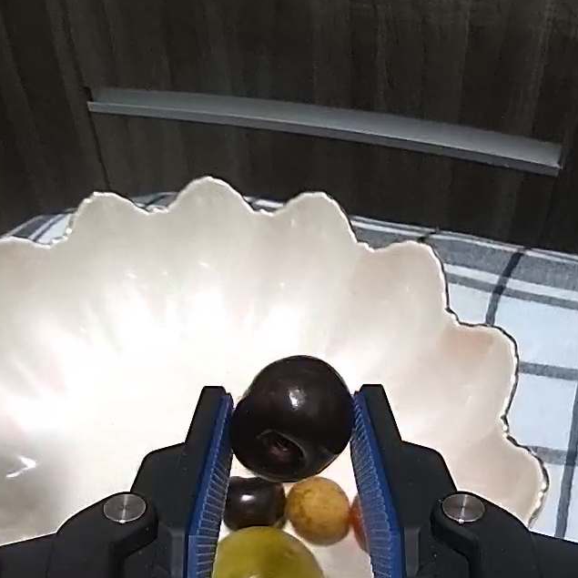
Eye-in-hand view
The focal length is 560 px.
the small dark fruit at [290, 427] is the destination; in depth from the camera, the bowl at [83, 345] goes closer
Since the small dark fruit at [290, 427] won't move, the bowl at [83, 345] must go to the right in the image to meet it.
